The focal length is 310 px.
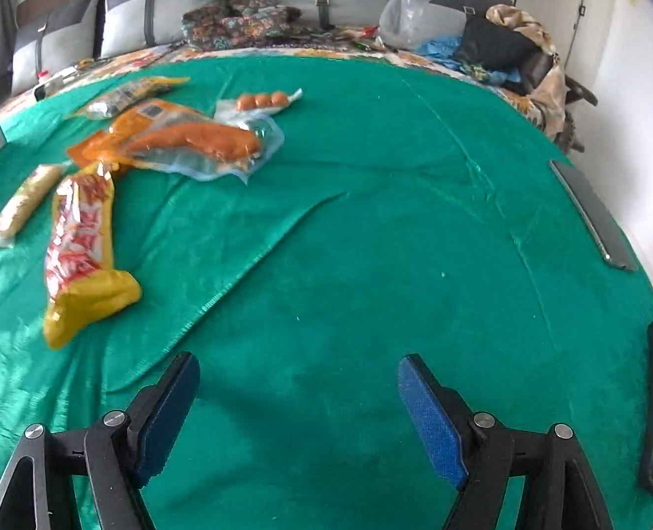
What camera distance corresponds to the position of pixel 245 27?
708 mm

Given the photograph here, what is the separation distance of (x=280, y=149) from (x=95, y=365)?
7.76 inches

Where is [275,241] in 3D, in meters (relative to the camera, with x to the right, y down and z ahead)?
(-0.028, -0.013, 0.168)

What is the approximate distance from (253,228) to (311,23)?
1.14 metres

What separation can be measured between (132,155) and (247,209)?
11.2 centimetres

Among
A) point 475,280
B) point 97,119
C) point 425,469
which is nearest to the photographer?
point 425,469

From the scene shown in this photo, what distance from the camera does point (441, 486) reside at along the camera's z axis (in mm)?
99

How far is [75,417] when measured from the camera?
92 mm

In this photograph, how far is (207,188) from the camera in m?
0.19

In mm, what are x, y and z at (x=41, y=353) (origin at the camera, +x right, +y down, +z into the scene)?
(-150, 46, 104)

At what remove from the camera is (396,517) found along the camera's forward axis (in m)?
0.09

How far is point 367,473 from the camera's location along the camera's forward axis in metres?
0.10

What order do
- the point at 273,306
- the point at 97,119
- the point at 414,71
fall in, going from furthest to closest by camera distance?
the point at 414,71 → the point at 97,119 → the point at 273,306

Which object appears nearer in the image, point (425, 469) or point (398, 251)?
point (425, 469)

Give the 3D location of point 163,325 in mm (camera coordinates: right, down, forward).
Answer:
(-77, 29, 129)

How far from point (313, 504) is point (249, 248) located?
12.9 cm

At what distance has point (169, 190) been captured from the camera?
0.615 feet

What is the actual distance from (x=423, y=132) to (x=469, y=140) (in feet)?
0.19

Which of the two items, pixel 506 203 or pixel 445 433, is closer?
pixel 445 433

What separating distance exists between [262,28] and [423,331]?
3.150 feet

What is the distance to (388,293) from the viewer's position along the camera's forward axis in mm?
155

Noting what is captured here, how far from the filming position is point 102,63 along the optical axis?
2.542 feet

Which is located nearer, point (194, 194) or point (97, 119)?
point (194, 194)
